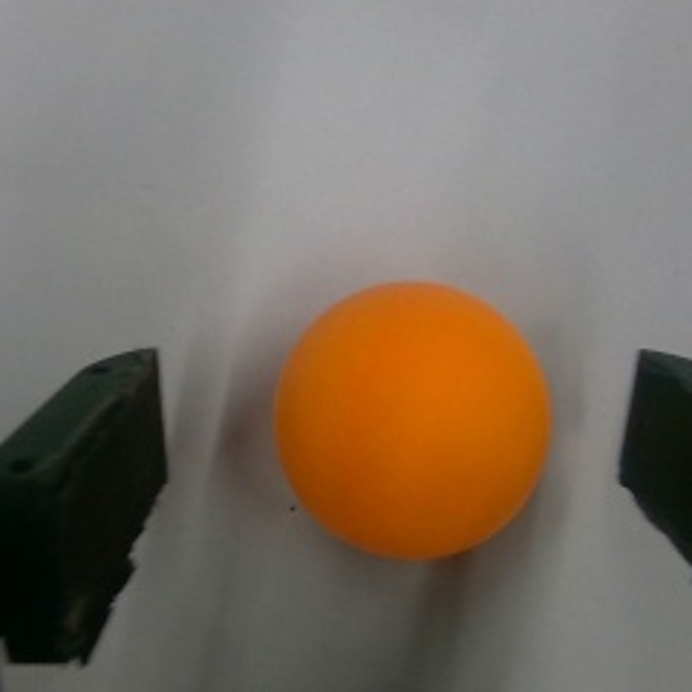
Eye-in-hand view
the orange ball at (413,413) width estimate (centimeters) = 3.8
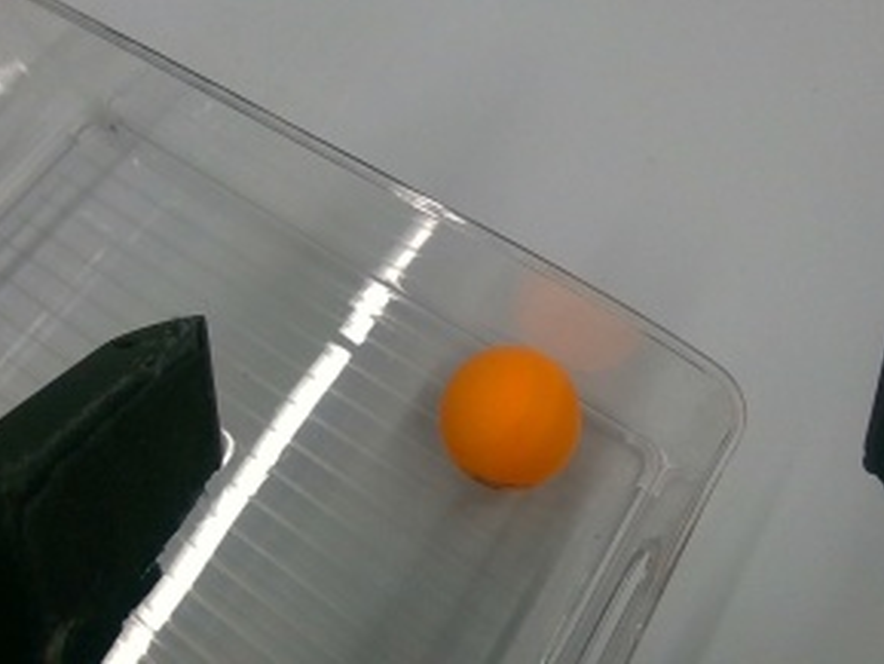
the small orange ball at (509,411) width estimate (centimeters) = 3.8
